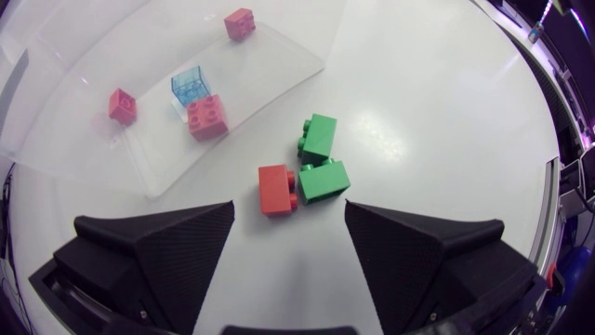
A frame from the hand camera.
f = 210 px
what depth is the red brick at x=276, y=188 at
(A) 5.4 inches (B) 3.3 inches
A
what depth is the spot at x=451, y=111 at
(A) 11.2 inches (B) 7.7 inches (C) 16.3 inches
B
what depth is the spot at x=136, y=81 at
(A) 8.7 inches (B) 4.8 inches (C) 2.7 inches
A
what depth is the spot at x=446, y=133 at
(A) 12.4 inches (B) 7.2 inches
B
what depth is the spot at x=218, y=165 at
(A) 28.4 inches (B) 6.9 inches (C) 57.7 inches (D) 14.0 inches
B
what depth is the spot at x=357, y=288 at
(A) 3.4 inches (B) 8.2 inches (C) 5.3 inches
C
